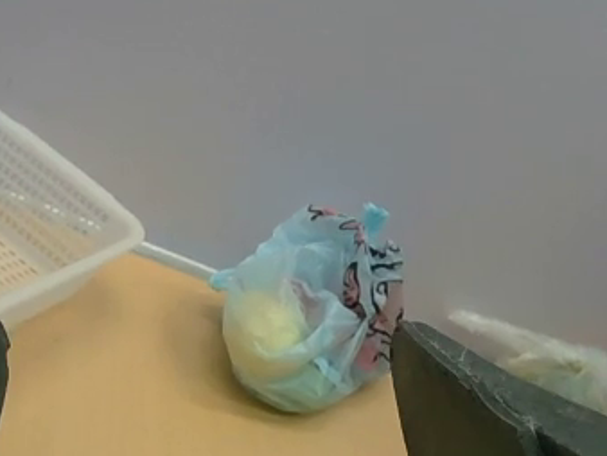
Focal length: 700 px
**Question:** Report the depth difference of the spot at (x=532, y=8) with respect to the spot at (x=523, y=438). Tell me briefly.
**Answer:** Depth difference is 71.1 centimetres.

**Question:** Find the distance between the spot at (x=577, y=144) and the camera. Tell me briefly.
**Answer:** About 90.9 centimetres.

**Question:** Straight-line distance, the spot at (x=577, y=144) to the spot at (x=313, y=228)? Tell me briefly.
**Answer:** 36.9 centimetres or so.

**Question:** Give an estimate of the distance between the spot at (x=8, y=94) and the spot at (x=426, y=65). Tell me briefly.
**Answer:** My estimate is 46.8 centimetres.

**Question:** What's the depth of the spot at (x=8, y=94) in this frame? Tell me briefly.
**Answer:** 75.0 centimetres, roughly.

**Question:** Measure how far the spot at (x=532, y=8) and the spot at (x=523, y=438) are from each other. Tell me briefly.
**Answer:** I get 78.9 centimetres.

